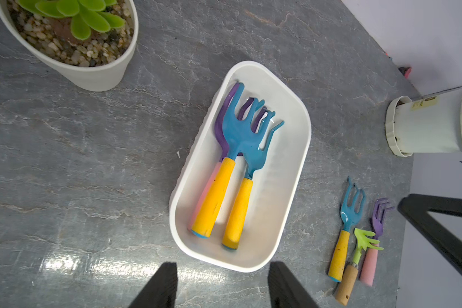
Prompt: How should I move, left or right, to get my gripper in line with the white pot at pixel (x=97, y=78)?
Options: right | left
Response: left

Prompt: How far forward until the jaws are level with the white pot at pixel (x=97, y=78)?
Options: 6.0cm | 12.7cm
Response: 12.7cm

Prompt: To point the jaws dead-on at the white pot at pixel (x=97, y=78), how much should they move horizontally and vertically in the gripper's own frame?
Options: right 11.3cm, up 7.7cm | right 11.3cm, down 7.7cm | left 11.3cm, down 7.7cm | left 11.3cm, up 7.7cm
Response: left 11.3cm, up 7.7cm

